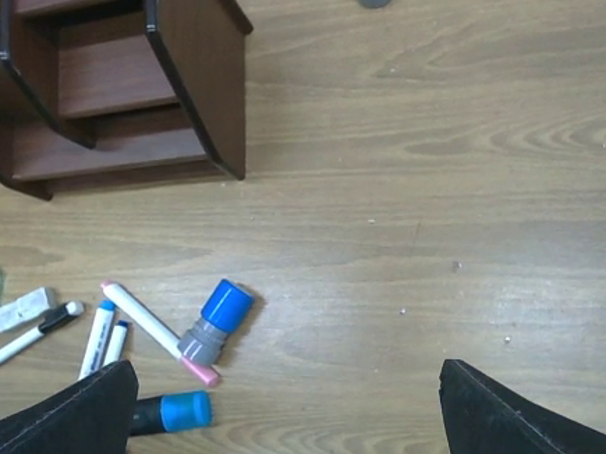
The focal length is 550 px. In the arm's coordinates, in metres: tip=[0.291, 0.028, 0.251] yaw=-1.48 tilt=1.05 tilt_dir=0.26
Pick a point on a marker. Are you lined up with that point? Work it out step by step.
Marker: at (67, 312)
Spot straight below the gripper: (395, 380)
Offset right in the picture ≈ -0.257 m
Offset up in the picture ≈ 0.056 m
Picture right, in the arm's axes = (cos(yaw), sin(yaw)) = (cos(-1.48), sin(-1.48)) = (0.091, -0.996)
Picture up, in the arm's axes = (-sin(yaw), cos(yaw)) = (0.996, 0.091)
Move = offset right × picture right + offset up × picture up = -0.257 × (0.091, -0.996) + 0.056 × (0.996, 0.091) = (0.032, 0.261) m
Goal = tip + move = (0.291, 0.028) + (0.032, 0.261) = (0.323, 0.289) m
Distance to move = √(0.032² + 0.261²) = 0.263 m
Lined up (within 0.02 m)? 0.263 ≥ 0.02, so no
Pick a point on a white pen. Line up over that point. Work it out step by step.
White pen: at (95, 353)
Spot straight below the gripper: (395, 380)
Offset right in the picture ≈ -0.233 m
Offset up in the picture ≈ 0.023 m
Picture right, in the arm's axes = (cos(yaw), sin(yaw)) = (cos(-1.48), sin(-1.48)) = (0.091, -0.996)
Picture up, in the arm's axes = (-sin(yaw), cos(yaw)) = (0.996, 0.091)
Move = offset right × picture right + offset up × picture up = -0.233 × (0.091, -0.996) + 0.023 × (0.996, 0.091) = (0.002, 0.234) m
Goal = tip + move = (0.291, 0.028) + (0.002, 0.234) = (0.293, 0.262) m
Distance to move = √(0.002² + 0.234²) = 0.234 m
Lined up already (within 0.02 m)? 0.234 ≥ 0.02, so no
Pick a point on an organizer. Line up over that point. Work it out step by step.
Organizer: at (110, 81)
Spot straight below the gripper: (395, 380)
Offset right in the picture ≈ -0.168 m
Offset up in the picture ≈ 0.196 m
Picture right, in the arm's axes = (cos(yaw), sin(yaw)) = (cos(-1.48), sin(-1.48)) = (0.091, -0.996)
Picture up, in the arm's axes = (-sin(yaw), cos(yaw)) = (0.996, 0.091)
Move = offset right × picture right + offset up × picture up = -0.168 × (0.091, -0.996) + 0.196 × (0.996, 0.091) = (0.180, 0.185) m
Goal = tip + move = (0.291, 0.028) + (0.180, 0.185) = (0.471, 0.213) m
Distance to move = √(0.180² + 0.185²) = 0.258 m
Lined up already (within 0.02 m)? 0.258 ≥ 0.02, so no
